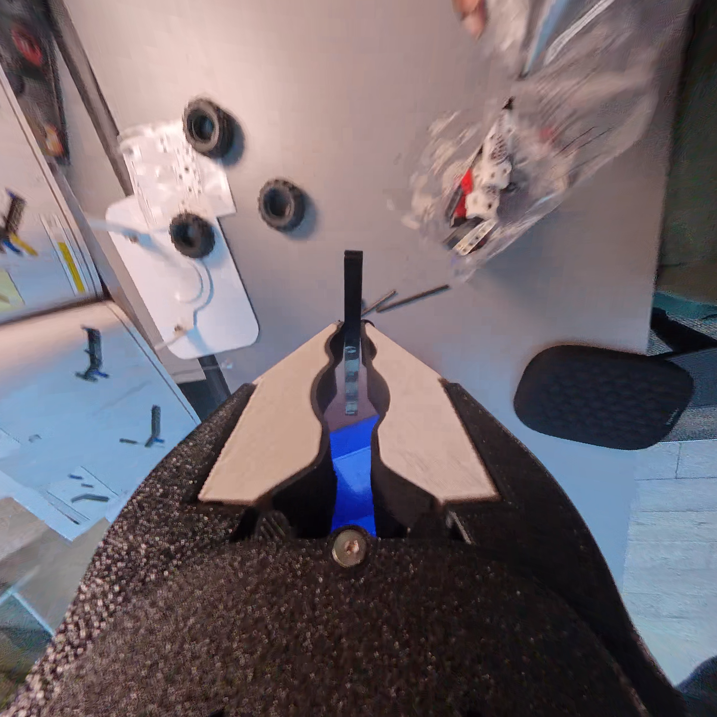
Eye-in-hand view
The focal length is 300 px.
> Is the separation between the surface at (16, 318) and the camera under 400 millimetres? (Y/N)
Y
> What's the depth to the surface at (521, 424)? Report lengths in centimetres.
42.5 centimetres
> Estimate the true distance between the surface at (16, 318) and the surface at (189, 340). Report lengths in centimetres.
24.1 centimetres
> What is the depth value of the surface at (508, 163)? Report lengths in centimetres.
25.5 centimetres
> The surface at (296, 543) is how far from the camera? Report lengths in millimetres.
52 millimetres
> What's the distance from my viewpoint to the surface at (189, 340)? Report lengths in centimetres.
46.9 centimetres
